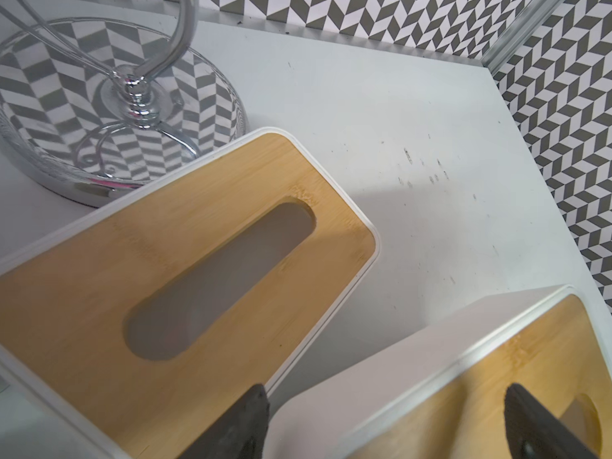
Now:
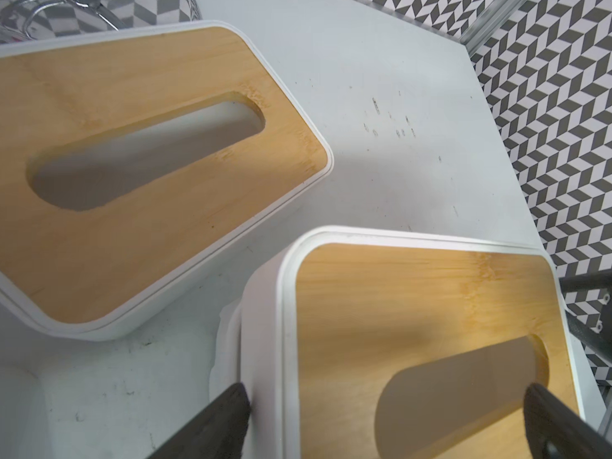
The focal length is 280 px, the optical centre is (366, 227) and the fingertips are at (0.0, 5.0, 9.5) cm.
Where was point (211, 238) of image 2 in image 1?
[281, 358]
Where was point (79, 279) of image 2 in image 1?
[175, 430]
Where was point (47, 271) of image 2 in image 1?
[149, 428]
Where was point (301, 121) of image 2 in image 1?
[348, 209]
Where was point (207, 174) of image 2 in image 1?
[270, 291]
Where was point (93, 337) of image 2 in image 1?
out of view
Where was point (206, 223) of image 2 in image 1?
[275, 342]
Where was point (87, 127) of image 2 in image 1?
[168, 272]
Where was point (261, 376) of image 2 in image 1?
out of view
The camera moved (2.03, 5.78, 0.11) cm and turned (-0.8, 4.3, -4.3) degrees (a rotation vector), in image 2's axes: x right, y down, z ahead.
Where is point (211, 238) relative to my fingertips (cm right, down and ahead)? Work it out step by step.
Same point in image 1: (281, 358)
Lens distortion: small
With the camera's turn undone = (281, 358) rotated by (0.8, -4.3, 4.3) degrees = (248, 349)
Shift in y = 349 - 238 = 111 px
Pixels from centre = 349 - 227 = 122 px
Depth = (focal length * move down - pixels from centre * move ahead) / shift = (280 * 5.78 - 122 * 0.11) / 111 = (1618.4 - 13.42) / 111 = 1604.98 / 111 = 14.5 cm
Right of the camera = (x - centre x) * depth / focal length = (211 - 366) * 14.5 / 280 = -8.0 cm
Down from the camera = (y - centre y) * depth / focal length = (238 - 227) * 14.5 / 280 = 0.6 cm
Offset = (right, down, depth) - fingertips = (-8.0, 0.6, 14.5) - (0.0, 5.0, 9.5) = (-8.0, -4.4, 5.0) cm
Between the fingers? no
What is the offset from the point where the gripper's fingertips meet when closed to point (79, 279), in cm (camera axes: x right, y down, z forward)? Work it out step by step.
Same point in image 1: (175, 430)
Lens distortion: small
With the camera's turn undone = (175, 430) rotated by (0.8, -4.3, 4.3) degrees = (129, 419)
Shift in y = 419 - 279 = 140 px
Pixels from centre = 419 - 227 = 192 px
Depth = (focal length * move down - pixels from centre * move ahead) / shift = (280 * 5.78 - 192 * 0.11) / 140 = (1618.4 - 21.12) / 140 = 1597.28 / 140 = 11.4 cm
Right of the camera ≈ -11.8 cm
Down from the camera ≈ 2.0 cm
Offset = (right, down, depth) - fingertips = (-11.8, 2.0, 11.4) - (0.0, 5.0, 9.5) = (-11.8, -3.0, 1.9) cm
Between the fingers? no
